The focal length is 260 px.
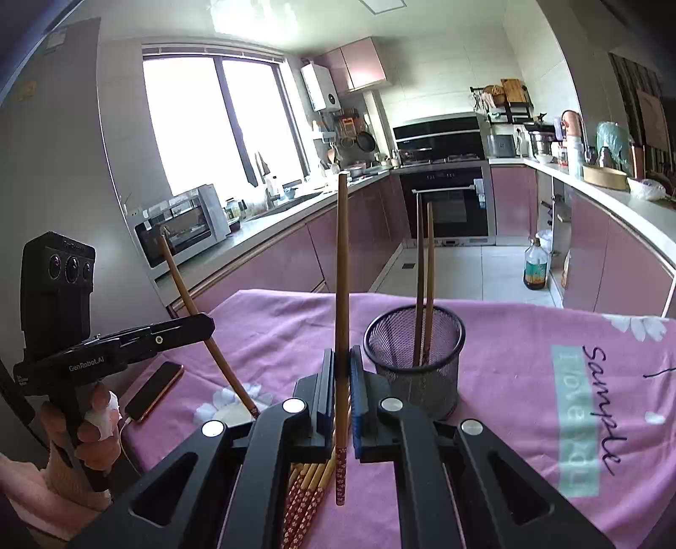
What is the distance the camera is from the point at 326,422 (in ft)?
0.24

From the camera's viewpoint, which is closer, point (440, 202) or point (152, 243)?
point (152, 243)

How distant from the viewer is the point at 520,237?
183.5 centimetres

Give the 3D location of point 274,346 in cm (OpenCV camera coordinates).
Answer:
(-10.3, 8.7, 40.2)

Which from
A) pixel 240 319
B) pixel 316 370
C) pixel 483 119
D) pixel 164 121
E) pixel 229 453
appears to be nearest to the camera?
pixel 229 453

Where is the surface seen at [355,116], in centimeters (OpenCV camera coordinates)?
(17.2, -188.3, 232.0)

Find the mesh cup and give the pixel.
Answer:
(438, 390)

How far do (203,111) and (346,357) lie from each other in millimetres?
1894

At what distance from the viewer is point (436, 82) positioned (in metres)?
1.82

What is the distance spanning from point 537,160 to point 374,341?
195.3 centimetres

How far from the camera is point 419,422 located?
0.07m

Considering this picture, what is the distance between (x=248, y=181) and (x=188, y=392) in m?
1.65

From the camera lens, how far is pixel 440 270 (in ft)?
6.31

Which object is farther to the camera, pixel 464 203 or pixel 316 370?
pixel 464 203

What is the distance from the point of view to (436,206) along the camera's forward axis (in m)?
2.10

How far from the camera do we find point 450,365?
0.19 meters

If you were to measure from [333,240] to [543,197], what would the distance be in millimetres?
1519

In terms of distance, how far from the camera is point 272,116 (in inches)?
71.09
